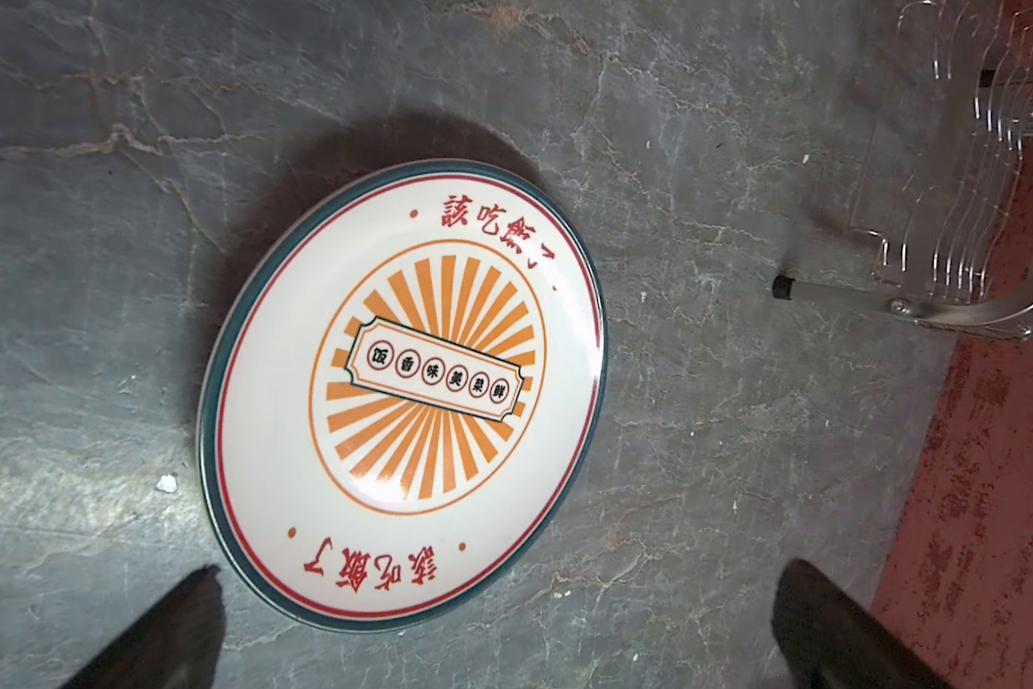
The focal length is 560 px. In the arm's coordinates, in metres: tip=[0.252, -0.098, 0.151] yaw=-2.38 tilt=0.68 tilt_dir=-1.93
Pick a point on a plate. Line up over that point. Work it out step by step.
Plate: at (403, 385)
Where the gripper would land: (285, 367)
Error right in the image ~ 0.047 m
Error up in the image ~ -0.019 m
Image right, in the arm's axes = (cos(yaw), sin(yaw)) = (cos(-2.38), sin(-2.38)) = (-0.724, -0.690)
Image up, in the arm's axes = (-sin(yaw), cos(yaw)) = (0.690, -0.724)
Move = error right * image right + error up * image up = 0.047 * (-0.724, -0.690) + (-0.019) * (0.690, -0.724) = (-0.047, -0.019) m
Goal = tip + move = (0.252, -0.098) + (-0.047, -0.019) = (0.205, -0.117) m
Distance to move = sqrt((-0.047)**2 + (-0.019)**2) = 0.051 m
Lined up already (within 0.02 m)? 0.051 >= 0.02, so no
